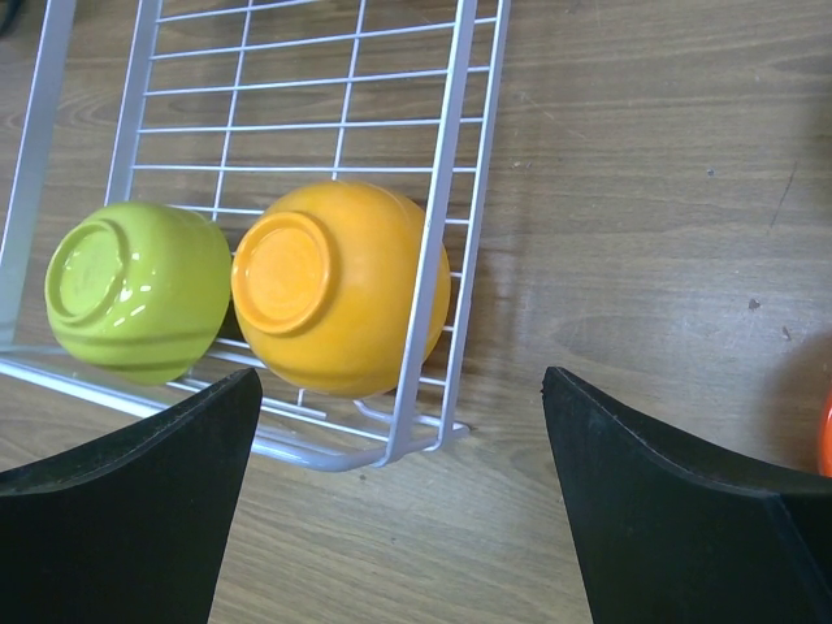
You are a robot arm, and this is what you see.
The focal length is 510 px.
Could you work out how far sideways the hand must move to line up with the yellow-green bowl located at (x=137, y=289)? Use centimetres. Return JSON. Positive means left. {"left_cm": 13.6}
How far does the hand have to reach forward to get level with the yellow-green bowl located at (x=137, y=289)? Use centimetres. Return JSON. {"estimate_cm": 9.5}
left or right for the orange bowl located at (x=328, y=260)
Return JSON. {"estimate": "left"}
Work out how far the orange bowl located at (x=328, y=260) is from the camera's viewpoint. Use centimetres. Return JSON. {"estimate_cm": 20.8}
